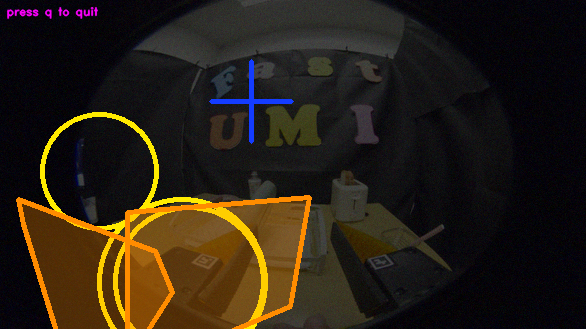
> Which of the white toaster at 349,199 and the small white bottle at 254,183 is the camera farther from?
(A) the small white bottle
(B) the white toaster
(A) the small white bottle
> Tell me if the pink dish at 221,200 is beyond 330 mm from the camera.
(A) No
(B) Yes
(B) Yes
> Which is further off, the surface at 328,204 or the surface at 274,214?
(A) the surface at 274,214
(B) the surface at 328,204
(B) the surface at 328,204
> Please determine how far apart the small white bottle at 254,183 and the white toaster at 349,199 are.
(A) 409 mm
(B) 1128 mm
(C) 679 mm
(A) 409 mm
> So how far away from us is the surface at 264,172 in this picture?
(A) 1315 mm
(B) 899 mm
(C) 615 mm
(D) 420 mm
(B) 899 mm
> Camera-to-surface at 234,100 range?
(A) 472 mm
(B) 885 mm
(B) 885 mm
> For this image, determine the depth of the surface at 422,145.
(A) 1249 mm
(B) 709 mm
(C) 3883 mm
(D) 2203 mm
(B) 709 mm
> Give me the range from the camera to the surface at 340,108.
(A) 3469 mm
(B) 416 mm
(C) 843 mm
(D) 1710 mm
(C) 843 mm
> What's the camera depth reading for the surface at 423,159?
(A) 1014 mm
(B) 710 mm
(B) 710 mm
